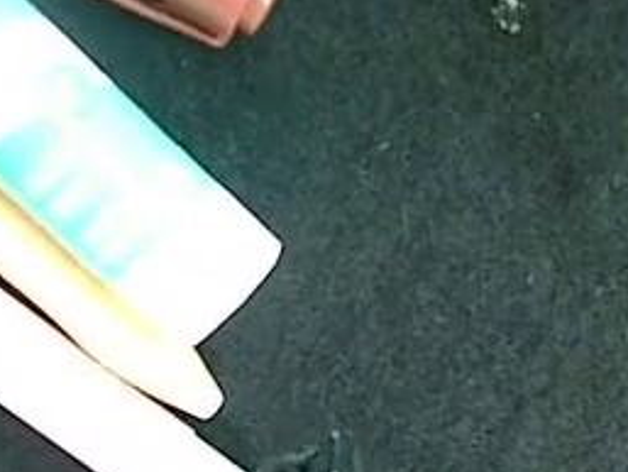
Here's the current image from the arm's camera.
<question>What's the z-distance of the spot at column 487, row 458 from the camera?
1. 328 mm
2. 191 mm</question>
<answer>2</answer>
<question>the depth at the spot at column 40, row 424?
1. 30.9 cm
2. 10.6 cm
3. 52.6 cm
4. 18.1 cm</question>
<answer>4</answer>
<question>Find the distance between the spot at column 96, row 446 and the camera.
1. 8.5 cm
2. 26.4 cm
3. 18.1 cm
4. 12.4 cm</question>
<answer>3</answer>
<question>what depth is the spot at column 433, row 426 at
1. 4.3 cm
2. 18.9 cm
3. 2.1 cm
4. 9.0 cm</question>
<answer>2</answer>
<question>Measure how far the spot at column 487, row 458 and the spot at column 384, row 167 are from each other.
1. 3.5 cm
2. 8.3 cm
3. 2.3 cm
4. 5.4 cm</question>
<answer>4</answer>
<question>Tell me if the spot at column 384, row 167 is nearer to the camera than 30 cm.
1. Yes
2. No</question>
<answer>1</answer>
